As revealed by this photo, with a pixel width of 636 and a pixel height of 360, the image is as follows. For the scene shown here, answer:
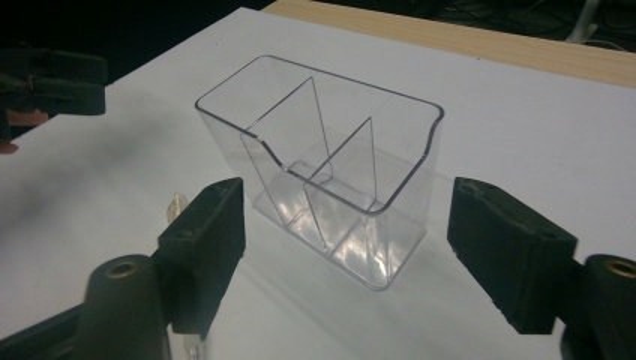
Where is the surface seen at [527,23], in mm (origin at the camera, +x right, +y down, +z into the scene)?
(946, -705, 1458)

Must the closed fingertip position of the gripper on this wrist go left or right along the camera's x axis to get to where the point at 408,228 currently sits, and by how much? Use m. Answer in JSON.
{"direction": "right", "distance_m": 0.044}

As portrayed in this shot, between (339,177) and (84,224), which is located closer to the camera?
(339,177)

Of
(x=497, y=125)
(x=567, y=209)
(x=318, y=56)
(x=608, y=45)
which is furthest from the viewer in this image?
(x=608, y=45)

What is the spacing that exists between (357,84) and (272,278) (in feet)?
0.45

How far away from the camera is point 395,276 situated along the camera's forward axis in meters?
0.21

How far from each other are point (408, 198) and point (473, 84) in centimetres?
21.6

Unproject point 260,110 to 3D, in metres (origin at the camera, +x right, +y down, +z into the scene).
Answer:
(-0.038, -0.046, 0.217)

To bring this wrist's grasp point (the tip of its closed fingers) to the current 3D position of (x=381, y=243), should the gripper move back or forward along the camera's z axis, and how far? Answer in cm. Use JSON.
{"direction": "forward", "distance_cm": 4.6}

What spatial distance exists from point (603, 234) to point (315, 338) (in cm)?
18.8

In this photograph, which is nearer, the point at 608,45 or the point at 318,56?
the point at 318,56

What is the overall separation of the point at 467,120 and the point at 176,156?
27.9cm

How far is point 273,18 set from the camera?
508mm

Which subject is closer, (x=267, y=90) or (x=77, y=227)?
(x=267, y=90)

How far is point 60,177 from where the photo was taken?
1.125ft

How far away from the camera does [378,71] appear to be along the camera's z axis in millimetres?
361

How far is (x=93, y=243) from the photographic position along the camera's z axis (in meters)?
0.27

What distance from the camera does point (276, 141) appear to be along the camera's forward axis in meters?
0.21

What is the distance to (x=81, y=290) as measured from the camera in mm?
245

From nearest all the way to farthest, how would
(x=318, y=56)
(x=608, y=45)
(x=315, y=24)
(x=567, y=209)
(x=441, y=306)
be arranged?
(x=441, y=306) < (x=567, y=209) < (x=318, y=56) < (x=315, y=24) < (x=608, y=45)

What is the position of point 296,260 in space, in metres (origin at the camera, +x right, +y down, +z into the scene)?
(-0.015, 0.057, 0.229)

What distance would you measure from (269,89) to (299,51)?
0.23 meters

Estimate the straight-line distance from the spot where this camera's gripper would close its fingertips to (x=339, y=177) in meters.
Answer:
0.15

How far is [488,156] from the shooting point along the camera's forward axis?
25.5cm

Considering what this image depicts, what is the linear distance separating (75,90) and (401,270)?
264 millimetres

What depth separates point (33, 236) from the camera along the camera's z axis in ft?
0.96

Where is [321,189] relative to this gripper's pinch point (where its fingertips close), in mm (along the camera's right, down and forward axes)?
(-7, -2, 38)
